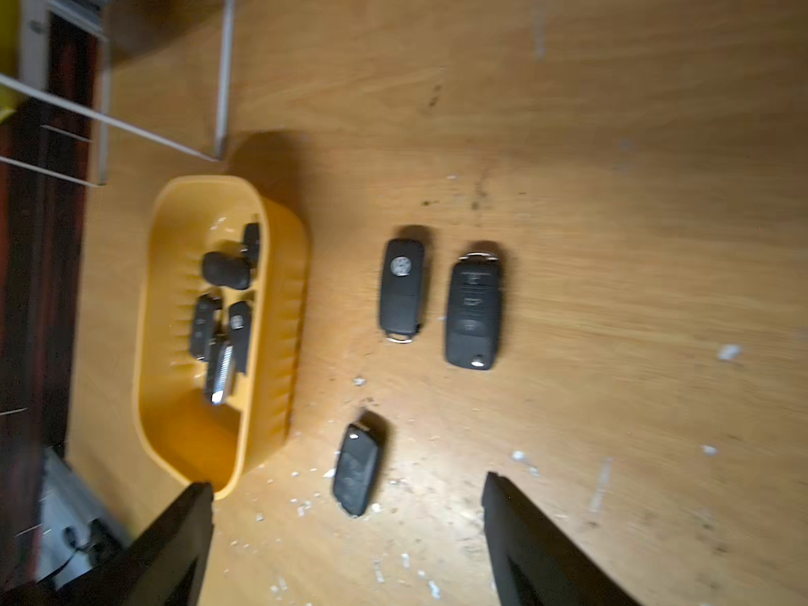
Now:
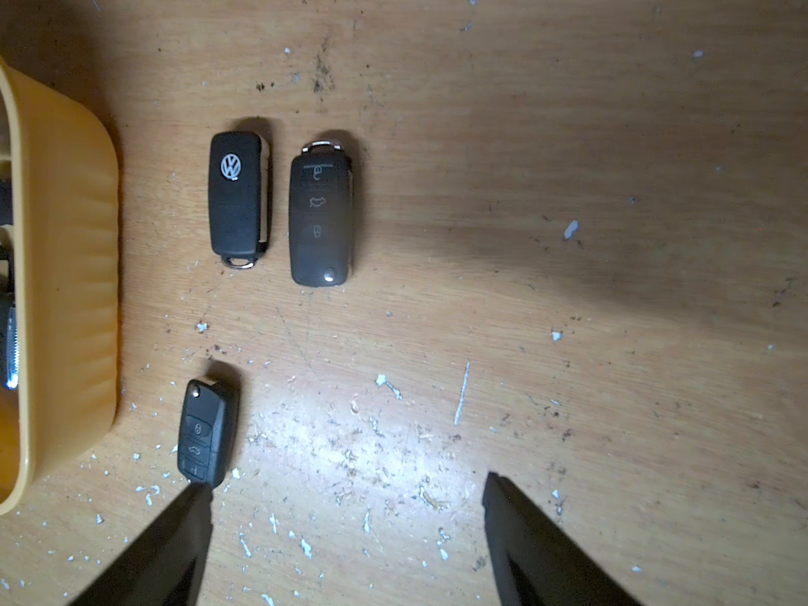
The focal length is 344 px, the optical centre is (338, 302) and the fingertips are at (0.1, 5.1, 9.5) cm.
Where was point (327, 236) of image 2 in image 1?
[478, 329]
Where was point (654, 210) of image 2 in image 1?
out of view
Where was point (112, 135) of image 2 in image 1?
[307, 230]
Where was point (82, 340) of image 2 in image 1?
[276, 380]
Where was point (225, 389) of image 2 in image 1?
[376, 436]
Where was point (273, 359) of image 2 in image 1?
[418, 418]
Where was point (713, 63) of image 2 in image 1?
out of view
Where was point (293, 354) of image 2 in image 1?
[436, 418]
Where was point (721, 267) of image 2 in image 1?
out of view
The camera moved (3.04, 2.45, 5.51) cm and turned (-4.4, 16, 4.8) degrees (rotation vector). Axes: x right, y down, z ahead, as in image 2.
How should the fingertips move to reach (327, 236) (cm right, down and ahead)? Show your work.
Same point in image 1: (478, 329)
Lens distortion: small, but non-square pixels can throw off triangulation
Depth by eye ≈ 17.0 cm
Right of the camera ≈ -0.6 cm
Down from the camera ≈ -3.1 cm
From the fingertips = (right, down, depth) − fingertips = (-0.6, -3.1, 17.0) − (0.1, 5.1, 9.5) = (-0.7, -8.2, 7.5) cm
Would closing now pinch that exact spot? no
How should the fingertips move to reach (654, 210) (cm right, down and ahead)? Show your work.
Same point in image 1: out of view, so can't triangulate
Depth by eye ≈ 14.4 cm
Right of the camera ≈ 13.2 cm
Down from the camera ≈ -3.6 cm
From the fingertips = (right, down, depth) − fingertips = (13.2, -3.6, 14.4) − (0.1, 5.1, 9.5) = (13.1, -8.7, 4.9) cm
Would closing now pinch that exact spot? no
